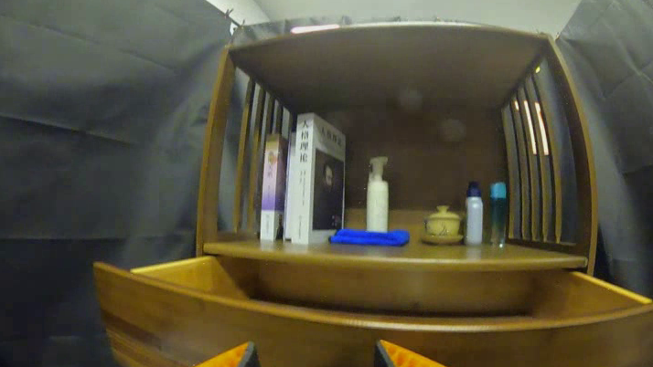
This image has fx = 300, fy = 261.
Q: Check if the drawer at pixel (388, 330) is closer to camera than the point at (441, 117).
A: yes
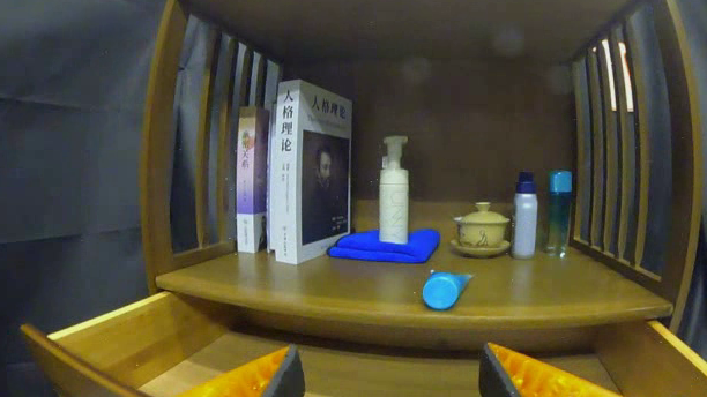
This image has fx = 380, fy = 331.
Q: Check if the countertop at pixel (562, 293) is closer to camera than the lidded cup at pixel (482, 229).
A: yes
